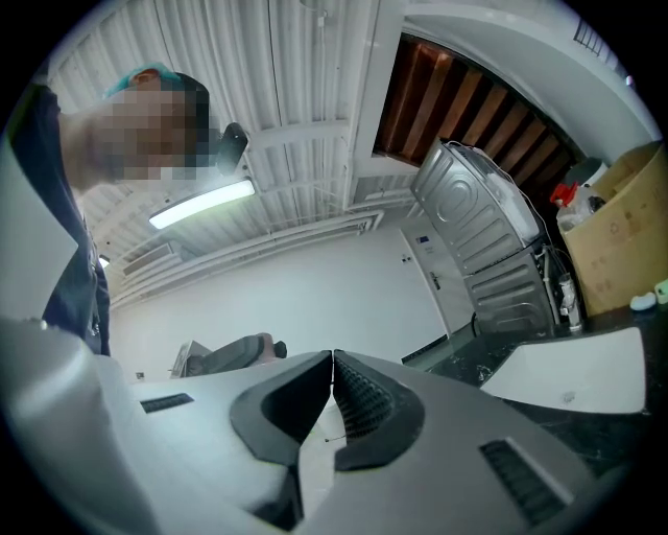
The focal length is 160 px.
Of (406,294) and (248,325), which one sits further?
(406,294)

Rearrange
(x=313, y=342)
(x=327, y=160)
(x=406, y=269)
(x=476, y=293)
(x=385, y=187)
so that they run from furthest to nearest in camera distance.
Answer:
(x=406, y=269)
(x=385, y=187)
(x=313, y=342)
(x=327, y=160)
(x=476, y=293)

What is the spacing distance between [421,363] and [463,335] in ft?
3.151

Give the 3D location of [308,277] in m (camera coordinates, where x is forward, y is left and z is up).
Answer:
(2.347, 0.382, -0.112)

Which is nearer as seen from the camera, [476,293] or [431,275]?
[476,293]

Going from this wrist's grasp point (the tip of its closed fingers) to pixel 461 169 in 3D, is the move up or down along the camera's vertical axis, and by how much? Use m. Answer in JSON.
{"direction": "up", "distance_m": 0.646}

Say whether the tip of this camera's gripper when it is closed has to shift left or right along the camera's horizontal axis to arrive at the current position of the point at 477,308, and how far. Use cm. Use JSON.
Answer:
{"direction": "right", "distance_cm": 98.3}

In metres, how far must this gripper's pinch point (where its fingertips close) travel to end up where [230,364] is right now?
0.125

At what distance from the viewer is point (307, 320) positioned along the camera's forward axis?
7.001 ft

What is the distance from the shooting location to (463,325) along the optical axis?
2.195 m

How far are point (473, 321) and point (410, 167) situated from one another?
6.754ft

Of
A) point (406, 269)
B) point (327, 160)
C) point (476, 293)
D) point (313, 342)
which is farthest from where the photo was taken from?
point (406, 269)

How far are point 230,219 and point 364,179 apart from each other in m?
1.930

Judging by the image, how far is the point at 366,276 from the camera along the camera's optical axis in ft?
7.879

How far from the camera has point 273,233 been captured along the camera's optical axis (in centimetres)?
207.1

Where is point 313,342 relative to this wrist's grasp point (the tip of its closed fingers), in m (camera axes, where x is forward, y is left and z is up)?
(1.931, 0.268, -0.937)

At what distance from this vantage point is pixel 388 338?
6.903ft

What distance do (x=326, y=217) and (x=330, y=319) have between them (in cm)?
158.8

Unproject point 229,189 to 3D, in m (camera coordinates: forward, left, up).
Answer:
(1.205, 0.966, 0.742)

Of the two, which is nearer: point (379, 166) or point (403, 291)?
point (379, 166)

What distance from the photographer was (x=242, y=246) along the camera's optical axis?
2.040m

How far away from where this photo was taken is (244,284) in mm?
2258

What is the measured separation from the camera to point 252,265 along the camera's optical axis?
2367 mm

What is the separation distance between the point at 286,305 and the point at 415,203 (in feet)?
9.169

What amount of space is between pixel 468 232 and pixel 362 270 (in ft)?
5.573

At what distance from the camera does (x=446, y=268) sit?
2515 mm

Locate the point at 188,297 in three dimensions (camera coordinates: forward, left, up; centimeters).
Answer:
(211.2, 249.0, -46.7)
